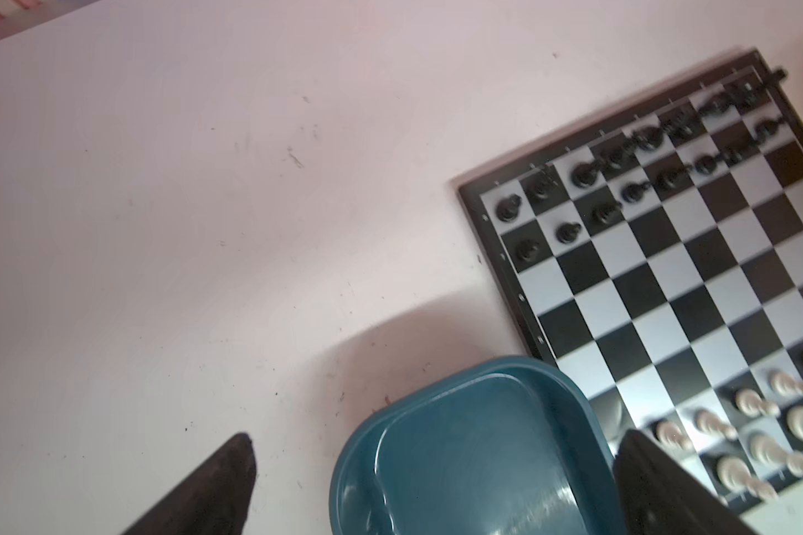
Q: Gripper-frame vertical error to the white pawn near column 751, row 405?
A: Shift 12.3cm down.
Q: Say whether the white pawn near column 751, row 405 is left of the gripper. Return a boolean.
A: False
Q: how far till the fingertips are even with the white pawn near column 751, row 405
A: 12.4cm in the pointing direction.
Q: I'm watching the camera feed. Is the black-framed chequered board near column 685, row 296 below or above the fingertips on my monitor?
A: In the picture, the black-framed chequered board near column 685, row 296 is above the fingertips.
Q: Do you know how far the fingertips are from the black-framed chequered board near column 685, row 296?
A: 27.0cm.
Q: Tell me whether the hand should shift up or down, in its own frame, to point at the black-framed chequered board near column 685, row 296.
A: Move down.
